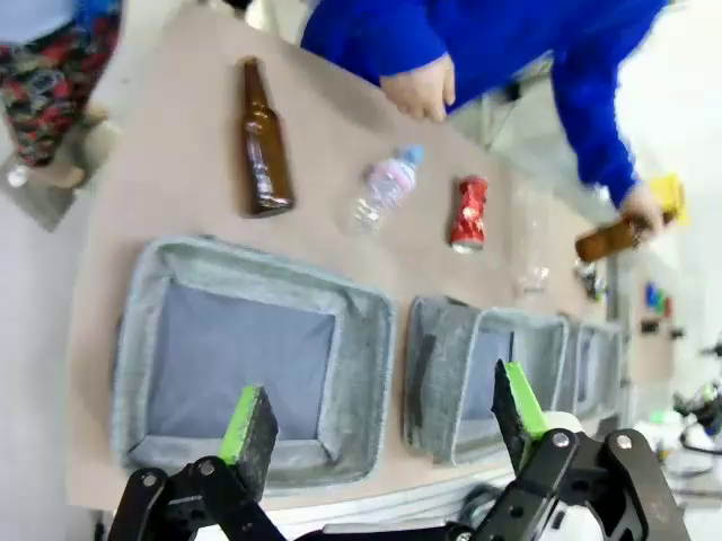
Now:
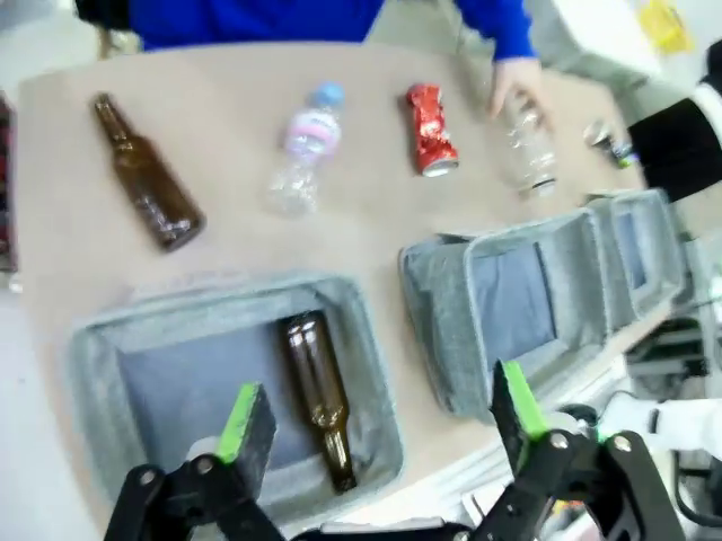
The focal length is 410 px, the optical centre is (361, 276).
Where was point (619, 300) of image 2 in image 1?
[561, 404]
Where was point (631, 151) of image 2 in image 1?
[606, 290]
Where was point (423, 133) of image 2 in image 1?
[465, 214]
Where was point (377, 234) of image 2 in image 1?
[404, 278]
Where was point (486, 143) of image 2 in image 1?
[503, 241]
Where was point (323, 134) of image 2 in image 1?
[404, 183]
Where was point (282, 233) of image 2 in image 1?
[339, 245]
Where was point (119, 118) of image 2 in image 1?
[261, 88]
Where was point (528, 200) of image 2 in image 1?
[518, 298]
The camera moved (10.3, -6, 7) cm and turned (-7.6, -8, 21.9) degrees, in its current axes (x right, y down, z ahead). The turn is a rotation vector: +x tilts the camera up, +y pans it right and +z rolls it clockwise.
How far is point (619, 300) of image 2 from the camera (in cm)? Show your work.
Same point in image 1: (561, 404)
Lens distortion: too large to triangulate
Estimated depth ≈ 60.8 cm
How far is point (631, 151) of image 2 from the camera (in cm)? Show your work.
Same point in image 1: (606, 290)
Lens distortion: too large to triangulate
Estimated depth ≈ 75.1 cm
